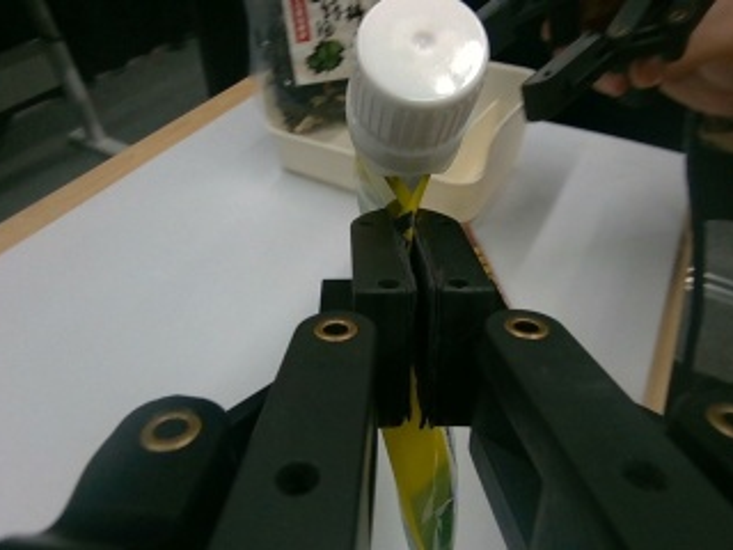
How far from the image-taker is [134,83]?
2270mm

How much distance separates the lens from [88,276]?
0.410 m

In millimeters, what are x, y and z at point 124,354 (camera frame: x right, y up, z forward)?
(-171, -56, 352)

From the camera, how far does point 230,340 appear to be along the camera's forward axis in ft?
1.175

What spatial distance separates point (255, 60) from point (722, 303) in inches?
53.96

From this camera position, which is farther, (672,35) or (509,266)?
(509,266)

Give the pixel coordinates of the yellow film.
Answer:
[422, 457]

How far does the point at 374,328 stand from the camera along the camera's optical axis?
77 mm

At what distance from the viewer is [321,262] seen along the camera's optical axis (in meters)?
0.414

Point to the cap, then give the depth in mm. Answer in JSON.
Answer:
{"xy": [418, 69], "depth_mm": 90}

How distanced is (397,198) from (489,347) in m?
0.049

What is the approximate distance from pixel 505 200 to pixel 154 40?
2.468 metres

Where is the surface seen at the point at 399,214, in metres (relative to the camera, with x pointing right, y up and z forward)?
(0.008, 0.014, 0.116)

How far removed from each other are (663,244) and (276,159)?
1.241 feet

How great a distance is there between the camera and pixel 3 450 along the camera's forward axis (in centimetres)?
30.2

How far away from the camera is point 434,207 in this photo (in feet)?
1.402

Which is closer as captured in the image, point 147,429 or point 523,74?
point 147,429

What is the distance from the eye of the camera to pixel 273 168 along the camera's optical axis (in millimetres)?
518

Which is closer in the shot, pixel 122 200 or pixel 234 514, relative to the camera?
pixel 234 514
